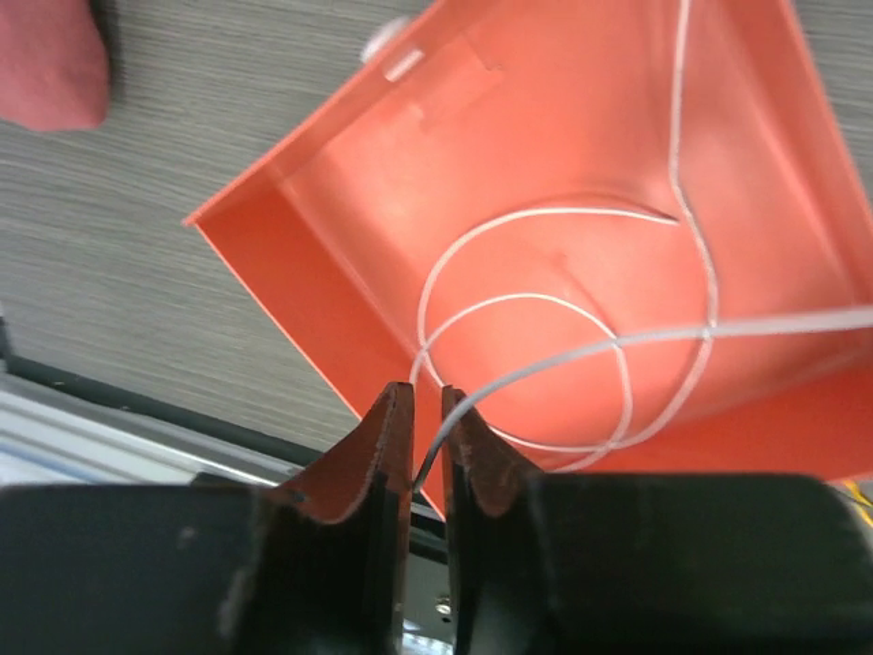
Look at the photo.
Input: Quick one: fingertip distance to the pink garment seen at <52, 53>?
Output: 20.2 centimetres
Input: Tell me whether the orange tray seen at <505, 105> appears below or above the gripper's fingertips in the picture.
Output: above
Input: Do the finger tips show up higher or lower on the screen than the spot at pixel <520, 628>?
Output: higher
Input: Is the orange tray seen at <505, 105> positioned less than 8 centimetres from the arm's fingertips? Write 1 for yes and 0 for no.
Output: 0
